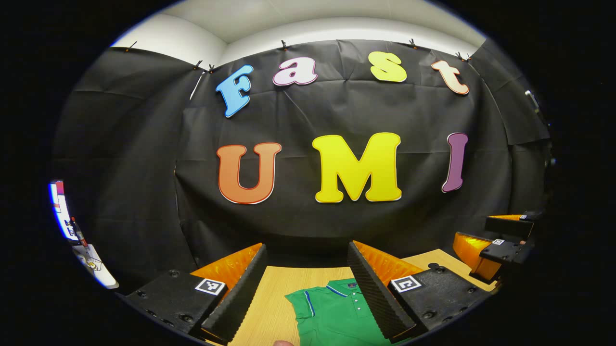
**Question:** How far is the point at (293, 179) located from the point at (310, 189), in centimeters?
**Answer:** Best guess: 7.5 centimeters.

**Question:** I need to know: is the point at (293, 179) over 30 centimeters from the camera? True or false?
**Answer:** True

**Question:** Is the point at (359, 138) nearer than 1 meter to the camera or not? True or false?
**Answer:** True

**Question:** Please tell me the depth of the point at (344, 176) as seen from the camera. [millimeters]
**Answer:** Looks like 538 millimeters.

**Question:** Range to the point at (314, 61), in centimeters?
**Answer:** Roughly 55.3 centimeters.

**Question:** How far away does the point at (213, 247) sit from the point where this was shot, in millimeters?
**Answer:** The depth is 584 millimeters.

